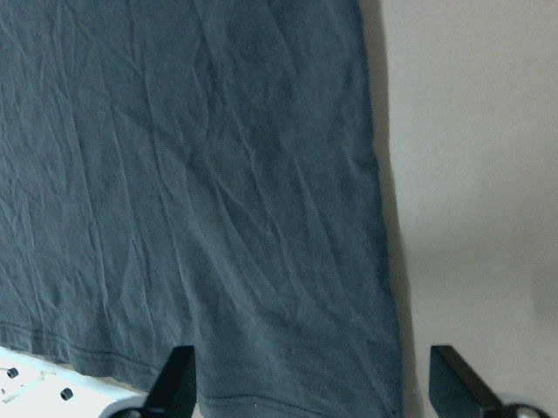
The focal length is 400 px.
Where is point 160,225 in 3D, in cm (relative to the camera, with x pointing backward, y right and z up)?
(-25.8, -7.9, -1.2)

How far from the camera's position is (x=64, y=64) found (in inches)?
10.08

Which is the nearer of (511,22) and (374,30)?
(511,22)

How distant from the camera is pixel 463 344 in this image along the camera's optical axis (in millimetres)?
196

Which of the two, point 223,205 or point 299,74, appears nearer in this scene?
point 299,74

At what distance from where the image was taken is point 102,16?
23.1 centimetres

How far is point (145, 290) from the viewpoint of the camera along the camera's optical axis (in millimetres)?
281

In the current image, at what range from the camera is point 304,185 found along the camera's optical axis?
0.677ft

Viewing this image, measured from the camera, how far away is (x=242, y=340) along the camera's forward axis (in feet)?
0.82

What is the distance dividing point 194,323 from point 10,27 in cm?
23.3

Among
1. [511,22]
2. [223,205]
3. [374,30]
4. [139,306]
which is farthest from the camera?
[139,306]

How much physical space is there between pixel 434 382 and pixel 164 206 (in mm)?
180

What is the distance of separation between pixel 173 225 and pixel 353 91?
0.454ft

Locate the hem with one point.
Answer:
(243, 407)

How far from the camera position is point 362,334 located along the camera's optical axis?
213mm

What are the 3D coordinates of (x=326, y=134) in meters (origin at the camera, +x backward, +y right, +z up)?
(-0.195, 0.020, 0.035)

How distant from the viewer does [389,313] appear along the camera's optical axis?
0.20 m

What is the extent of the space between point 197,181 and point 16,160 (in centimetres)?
17.0
